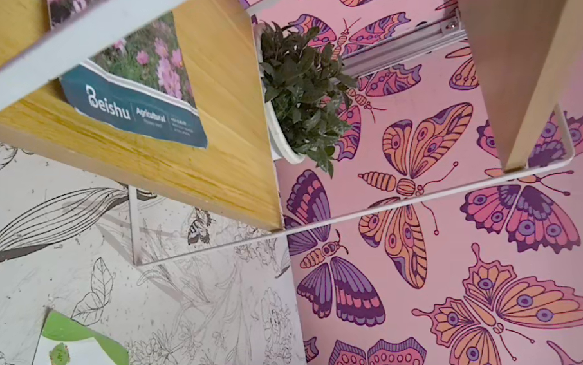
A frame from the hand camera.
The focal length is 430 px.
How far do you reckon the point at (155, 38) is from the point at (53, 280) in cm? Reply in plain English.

They're about 20.8 cm apart.

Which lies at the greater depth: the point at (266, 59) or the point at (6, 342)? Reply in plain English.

My answer is the point at (266, 59).

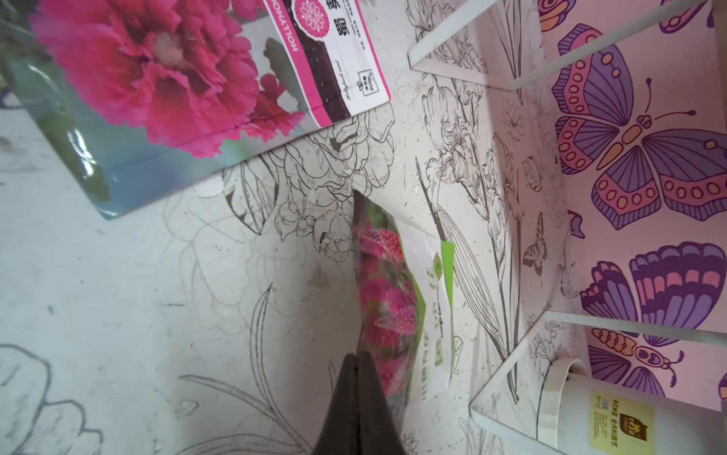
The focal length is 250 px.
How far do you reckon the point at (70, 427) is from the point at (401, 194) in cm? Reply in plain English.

They're about 18.8 cm apart.

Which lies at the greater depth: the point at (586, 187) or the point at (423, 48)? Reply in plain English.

My answer is the point at (586, 187).

